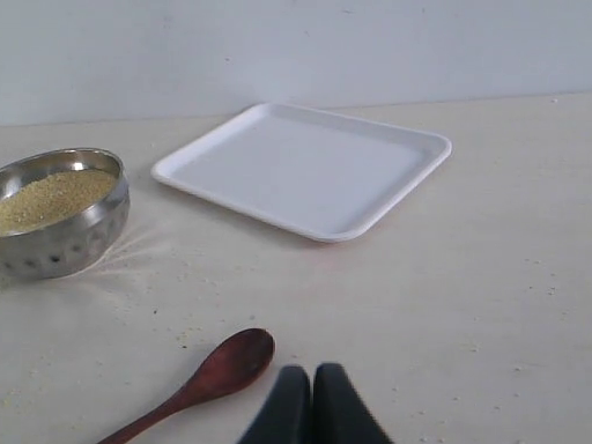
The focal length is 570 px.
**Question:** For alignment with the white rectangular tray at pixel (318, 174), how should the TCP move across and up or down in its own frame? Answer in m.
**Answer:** It's 0.010m right and 0.048m down.

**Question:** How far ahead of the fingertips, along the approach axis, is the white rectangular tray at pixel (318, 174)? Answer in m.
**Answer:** It's 0.442m.

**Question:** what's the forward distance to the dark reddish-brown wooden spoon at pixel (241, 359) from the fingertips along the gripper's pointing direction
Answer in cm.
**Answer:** Around 21.6cm forward.

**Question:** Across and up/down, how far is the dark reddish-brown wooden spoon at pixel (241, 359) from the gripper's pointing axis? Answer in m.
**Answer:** Shift 0.044m left and 0.118m down.

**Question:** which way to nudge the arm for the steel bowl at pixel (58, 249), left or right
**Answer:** For the steel bowl at pixel (58, 249), it's left.

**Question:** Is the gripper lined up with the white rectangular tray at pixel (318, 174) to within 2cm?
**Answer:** No.

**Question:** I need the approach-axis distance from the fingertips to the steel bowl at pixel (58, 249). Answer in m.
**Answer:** Approx. 0.301m.

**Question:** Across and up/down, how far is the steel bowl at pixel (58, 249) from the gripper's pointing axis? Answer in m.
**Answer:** Go 0.186m left and 0.074m down.

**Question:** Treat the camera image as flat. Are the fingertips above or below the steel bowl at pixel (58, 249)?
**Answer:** The fingertips appear below the steel bowl at pixel (58, 249) in the camera image.

